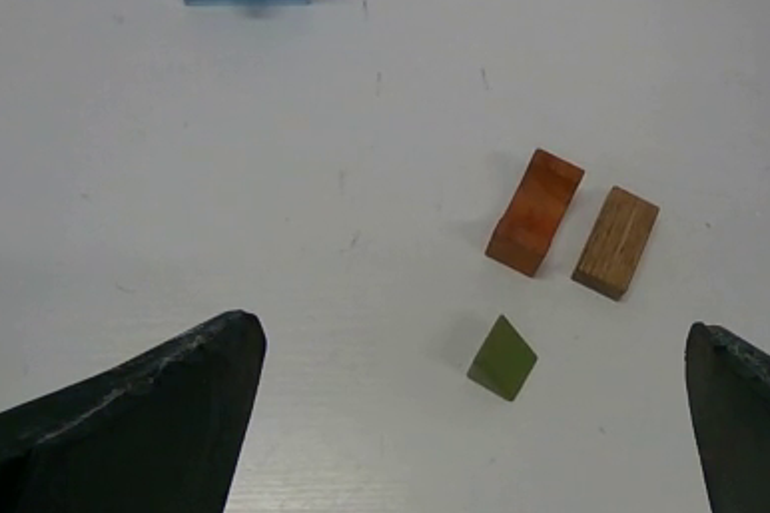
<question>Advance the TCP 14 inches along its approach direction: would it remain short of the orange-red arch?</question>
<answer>No.</answer>
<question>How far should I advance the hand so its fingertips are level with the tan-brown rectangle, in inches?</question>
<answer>7.7</answer>
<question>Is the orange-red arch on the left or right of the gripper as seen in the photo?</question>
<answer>right</answer>
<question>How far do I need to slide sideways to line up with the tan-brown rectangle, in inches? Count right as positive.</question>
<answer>+2.7</answer>
